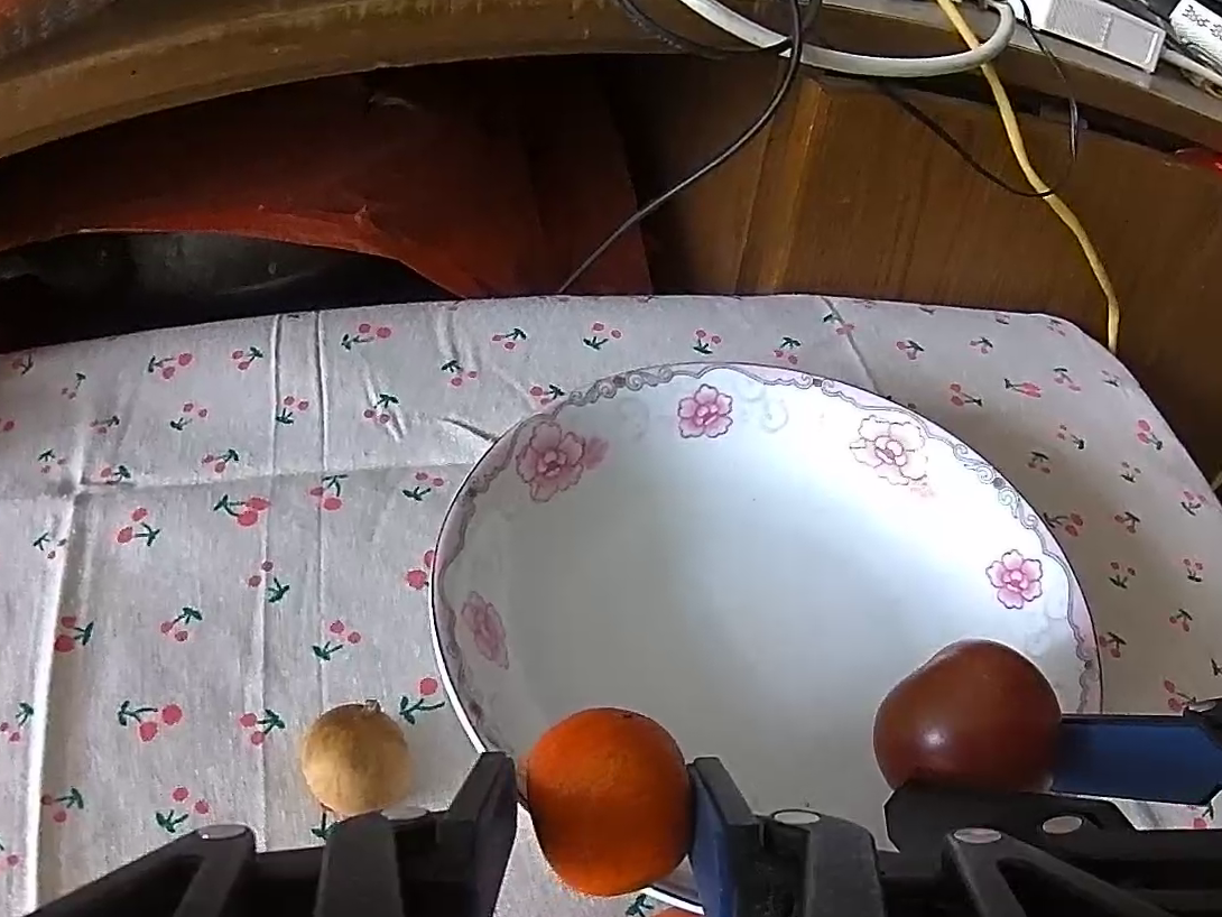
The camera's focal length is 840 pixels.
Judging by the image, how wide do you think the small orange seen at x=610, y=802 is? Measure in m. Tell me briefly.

About 0.027 metres across.

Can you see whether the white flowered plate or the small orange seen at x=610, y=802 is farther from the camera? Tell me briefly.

That would be the white flowered plate.

